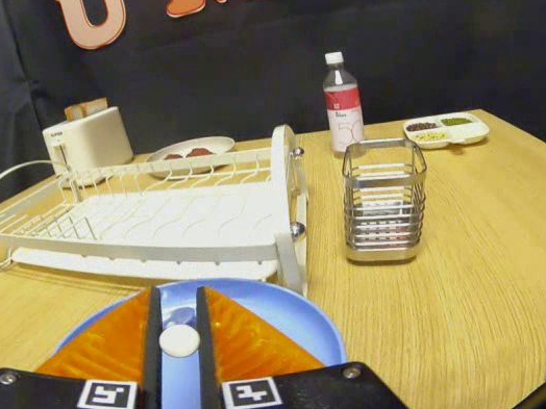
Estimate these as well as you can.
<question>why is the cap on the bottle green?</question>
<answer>the bottle's cap is actually white, not green.</answer>
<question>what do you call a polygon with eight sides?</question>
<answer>an octagon</answer>
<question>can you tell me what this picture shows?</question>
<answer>a gripper with orange fingers is over a blue plate on a wooden table, with a white dish rack, a metal basket, a bottle, a toaster and a divided tray of food around it.</answer>
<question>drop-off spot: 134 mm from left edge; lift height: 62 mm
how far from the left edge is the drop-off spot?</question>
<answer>the drop-off spot is 134 mm from the left edge.</answer>
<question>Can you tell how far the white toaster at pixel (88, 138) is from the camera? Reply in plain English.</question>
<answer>Looks like 23.9 inches.</answer>
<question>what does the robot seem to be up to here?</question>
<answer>handling a blue plate near a dish rack</answer>
